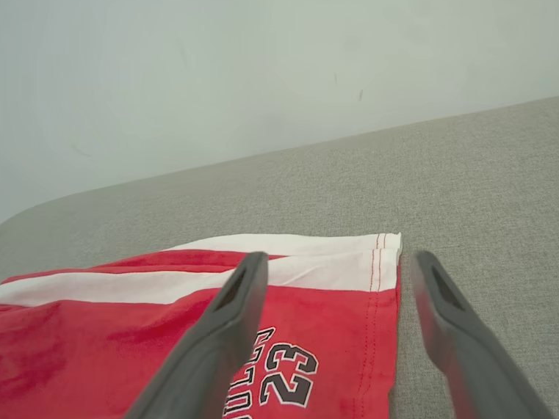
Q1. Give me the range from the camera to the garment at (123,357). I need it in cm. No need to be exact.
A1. approximately 24 cm

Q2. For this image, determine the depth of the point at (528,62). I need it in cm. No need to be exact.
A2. approximately 48 cm

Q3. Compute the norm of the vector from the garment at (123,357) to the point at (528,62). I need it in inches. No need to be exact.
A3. approximately 24 in

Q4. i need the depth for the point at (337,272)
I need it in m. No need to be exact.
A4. approximately 0.23 m

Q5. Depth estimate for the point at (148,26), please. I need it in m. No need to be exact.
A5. approximately 0.60 m

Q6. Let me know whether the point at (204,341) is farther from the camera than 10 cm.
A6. nope

